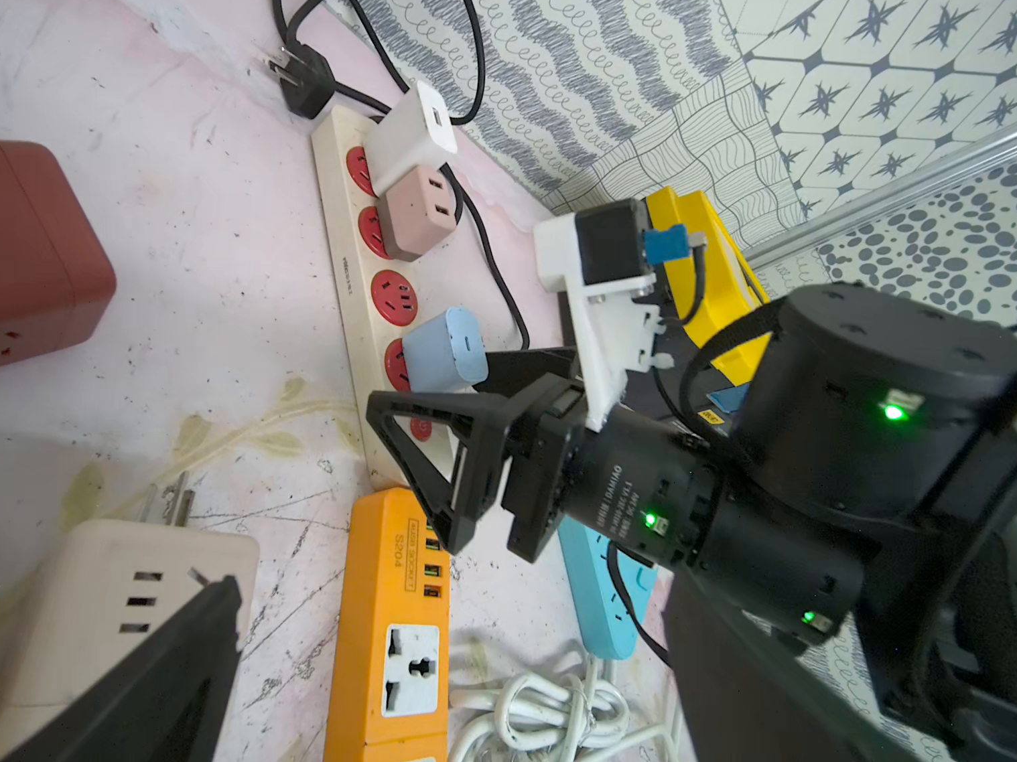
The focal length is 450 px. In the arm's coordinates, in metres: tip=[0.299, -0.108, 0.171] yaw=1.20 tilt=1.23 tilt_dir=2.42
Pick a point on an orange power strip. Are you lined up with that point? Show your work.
Orange power strip: at (386, 726)
Where the gripper would land if it went straight down: (199, 647)
Offset right in the image ≈ 0.078 m
Offset up in the image ≈ -0.027 m
Image right, in the arm's axes = (cos(yaw), sin(yaw)) = (cos(1.20), sin(1.20)) = (0.362, 0.932)
Image up, in the arm's axes = (-sin(yaw), cos(yaw)) = (-0.932, 0.362)
Move = offset right * image right + offset up * image up = 0.078 * (0.362, 0.932) + (-0.027) * (-0.932, 0.362) = (0.053, 0.063) m
New position = tip + move = (0.299, -0.108) + (0.053, 0.063) = (0.352, -0.045) m
Distance to move = sqrt(0.053^2 + 0.063^2) = 0.082 m
Lined up (within 0.02 m)? 0.082 >= 0.02, so no
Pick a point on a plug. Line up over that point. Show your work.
Plug: at (417, 215)
Where the gripper would land if it went straight down: (199, 647)
Offset right in the image ≈ 0.034 m
Offset up in the image ≈ 0.207 m
Image right, in the arm's axes = (cos(yaw), sin(yaw)) = (cos(1.20), sin(1.20)) = (0.362, 0.932)
Image up, in the arm's axes = (-sin(yaw), cos(yaw)) = (-0.932, 0.362)
Move = offset right * image right + offset up * image up = 0.034 * (0.362, 0.932) + 0.207 * (-0.932, 0.362) = (-0.181, 0.107) m
New position = tip + move = (0.299, -0.108) + (-0.181, 0.107) = (0.118, -0.001) m
Distance to move = sqrt((-0.181)^2 + 0.107^2) = 0.210 m
Already lined up (within 0.02 m)? 0.210 >= 0.02, so no
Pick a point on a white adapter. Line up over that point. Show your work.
White adapter: at (413, 140)
Where the gripper would land if it went straight down: (199, 647)
Offset right in the image ≈ 0.016 m
Offset up in the image ≈ 0.248 m
Image right, in the arm's axes = (cos(yaw), sin(yaw)) = (cos(1.20), sin(1.20)) = (0.362, 0.932)
Image up, in the arm's axes = (-sin(yaw), cos(yaw)) = (-0.932, 0.362)
Move = offset right * image right + offset up * image up = 0.016 * (0.362, 0.932) + 0.248 * (-0.932, 0.362) = (-0.225, 0.105) m
New position = tip + move = (0.299, -0.108) + (-0.225, 0.105) = (0.074, -0.003) m
Distance to move = sqrt((-0.225)^2 + 0.105^2) = 0.248 m
Already lined up (within 0.02 m)? 0.248 >= 0.02, so no
